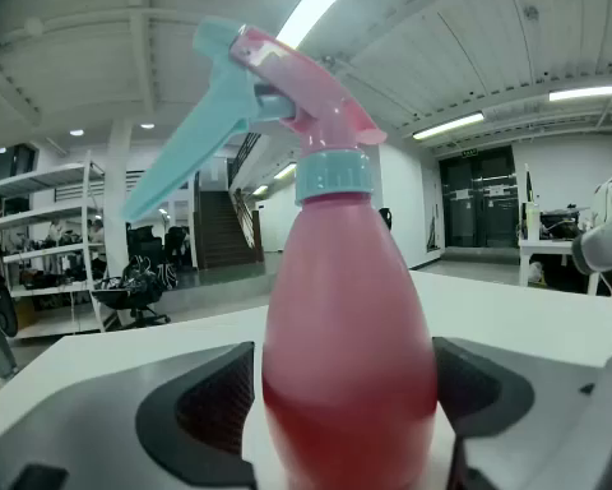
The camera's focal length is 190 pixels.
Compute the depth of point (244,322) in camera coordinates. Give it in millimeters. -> 400
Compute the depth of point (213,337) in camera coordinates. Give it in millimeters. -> 328
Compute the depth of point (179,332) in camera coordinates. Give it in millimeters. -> 347
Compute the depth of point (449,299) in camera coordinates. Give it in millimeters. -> 372
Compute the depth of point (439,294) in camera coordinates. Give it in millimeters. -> 418
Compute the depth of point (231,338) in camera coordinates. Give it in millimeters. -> 324
